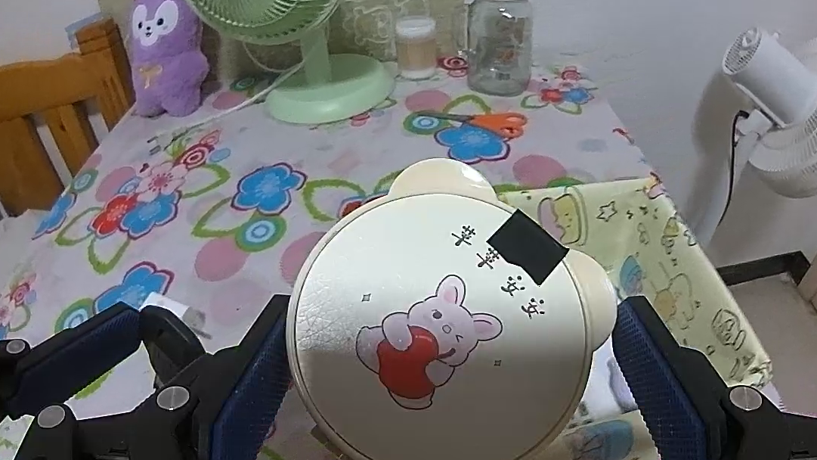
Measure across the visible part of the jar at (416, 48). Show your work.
Actual span ≈ 8.5 cm
Edge pixels: (414, 17), (418, 79)
Span in the image = √((418 − 414)² + (79 − 17)²) = 62 px
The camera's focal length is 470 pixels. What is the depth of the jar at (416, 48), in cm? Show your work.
Distance = focal length × actual span / span in the image = 470 × 8.5 / 62 = 64.4 cm
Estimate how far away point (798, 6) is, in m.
0.66
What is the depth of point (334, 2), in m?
0.44
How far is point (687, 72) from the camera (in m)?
0.74
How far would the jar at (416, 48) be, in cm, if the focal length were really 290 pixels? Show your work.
Distance = focal length × actual span / span in the image = 290 × 8.5 / 62 = 39.8 cm
